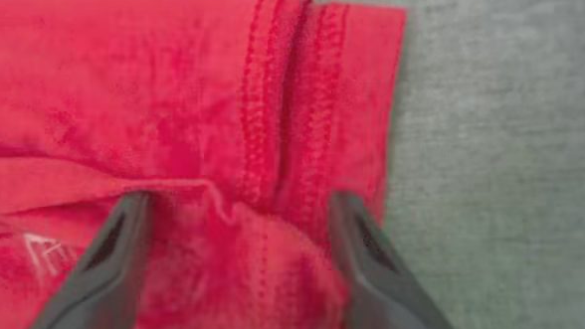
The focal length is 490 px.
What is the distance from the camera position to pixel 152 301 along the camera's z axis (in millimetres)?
109

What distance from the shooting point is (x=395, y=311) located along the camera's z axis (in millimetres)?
78

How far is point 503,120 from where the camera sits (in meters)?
0.110

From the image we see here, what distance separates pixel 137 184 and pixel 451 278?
0.073 metres

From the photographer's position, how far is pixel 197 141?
0.110 meters

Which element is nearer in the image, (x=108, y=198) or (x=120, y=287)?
(x=120, y=287)

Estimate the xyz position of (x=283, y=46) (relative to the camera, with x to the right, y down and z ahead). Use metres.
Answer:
(-0.002, -0.025, 0.105)

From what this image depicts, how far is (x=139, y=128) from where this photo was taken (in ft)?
0.373

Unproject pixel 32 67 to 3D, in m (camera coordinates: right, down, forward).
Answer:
(-0.066, -0.025, 0.118)

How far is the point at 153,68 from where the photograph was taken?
112mm

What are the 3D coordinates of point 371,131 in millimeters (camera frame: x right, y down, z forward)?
(17, -7, 111)

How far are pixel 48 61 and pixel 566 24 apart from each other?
4.68 inches

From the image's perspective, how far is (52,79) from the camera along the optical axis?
0.384 ft

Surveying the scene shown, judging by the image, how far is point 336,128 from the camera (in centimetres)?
11.0

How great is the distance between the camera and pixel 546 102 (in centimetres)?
10.9

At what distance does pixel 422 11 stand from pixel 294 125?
39 mm

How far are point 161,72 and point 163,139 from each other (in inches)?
0.62

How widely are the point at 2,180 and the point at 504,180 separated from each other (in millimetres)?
118

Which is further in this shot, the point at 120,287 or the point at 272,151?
the point at 272,151

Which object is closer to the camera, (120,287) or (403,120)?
(120,287)

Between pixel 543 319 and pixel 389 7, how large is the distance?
0.075 meters
